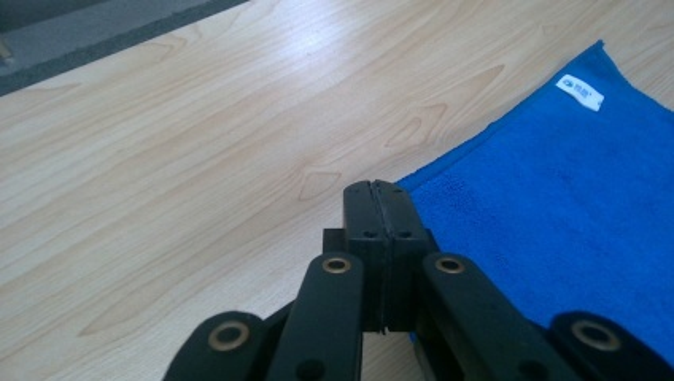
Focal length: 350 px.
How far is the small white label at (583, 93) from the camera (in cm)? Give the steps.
Physical size ≈ 3.3 cm
Endpoints: (562, 78), (600, 105)
Size in the image = √((600 - 562)² + (105 - 78)²) = 47 px
Depth = focal length × physical size / size in the image = 350 × 3.3 / 47 = 24.6 cm
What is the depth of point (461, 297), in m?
0.063
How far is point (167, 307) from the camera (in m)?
0.171
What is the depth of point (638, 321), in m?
0.179
